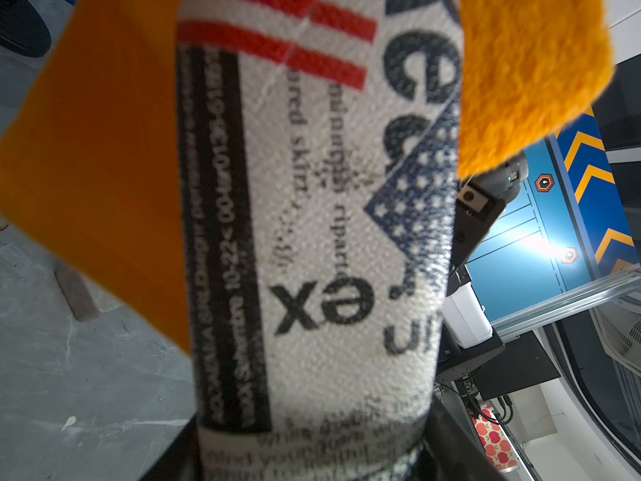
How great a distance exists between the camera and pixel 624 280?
66.8 cm

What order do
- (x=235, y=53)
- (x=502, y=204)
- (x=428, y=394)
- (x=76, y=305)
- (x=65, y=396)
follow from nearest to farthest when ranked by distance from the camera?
1. (x=235, y=53)
2. (x=428, y=394)
3. (x=502, y=204)
4. (x=65, y=396)
5. (x=76, y=305)

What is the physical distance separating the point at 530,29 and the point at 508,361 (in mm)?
1036

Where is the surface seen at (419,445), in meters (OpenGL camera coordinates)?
(0.026, -0.050, -0.071)

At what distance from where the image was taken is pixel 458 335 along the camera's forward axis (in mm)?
317

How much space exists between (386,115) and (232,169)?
0.031 m

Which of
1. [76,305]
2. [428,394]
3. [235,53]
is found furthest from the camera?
[76,305]

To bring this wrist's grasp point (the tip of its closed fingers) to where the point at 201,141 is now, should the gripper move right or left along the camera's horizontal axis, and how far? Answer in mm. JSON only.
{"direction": "left", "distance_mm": 24}

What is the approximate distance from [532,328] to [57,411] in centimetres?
95.4

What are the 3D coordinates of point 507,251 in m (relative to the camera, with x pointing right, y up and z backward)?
(0.505, -0.029, -0.719)

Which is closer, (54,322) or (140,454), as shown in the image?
(54,322)

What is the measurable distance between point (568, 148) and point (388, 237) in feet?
2.850

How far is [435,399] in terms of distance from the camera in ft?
0.284

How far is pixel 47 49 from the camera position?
1.334 ft

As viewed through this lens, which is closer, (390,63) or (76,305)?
(390,63)

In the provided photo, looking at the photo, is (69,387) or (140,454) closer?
(69,387)

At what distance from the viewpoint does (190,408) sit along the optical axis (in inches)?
15.90

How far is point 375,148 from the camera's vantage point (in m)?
0.052

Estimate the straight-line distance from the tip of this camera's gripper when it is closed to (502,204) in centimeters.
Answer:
13.7

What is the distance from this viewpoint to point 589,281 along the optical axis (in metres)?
0.705

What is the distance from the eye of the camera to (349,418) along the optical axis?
63 millimetres

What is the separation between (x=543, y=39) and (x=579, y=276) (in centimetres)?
91.5

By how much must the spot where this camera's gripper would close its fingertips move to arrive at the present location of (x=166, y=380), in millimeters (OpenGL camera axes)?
(-218, -135, -289)

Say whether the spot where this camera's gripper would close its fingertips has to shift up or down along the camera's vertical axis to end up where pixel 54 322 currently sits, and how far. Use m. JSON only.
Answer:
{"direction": "down", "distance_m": 0.032}

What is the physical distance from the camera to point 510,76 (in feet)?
0.217

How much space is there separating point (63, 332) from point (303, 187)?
380 mm

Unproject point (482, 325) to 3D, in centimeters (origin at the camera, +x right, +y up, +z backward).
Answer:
(18.5, -9.1, -30.6)
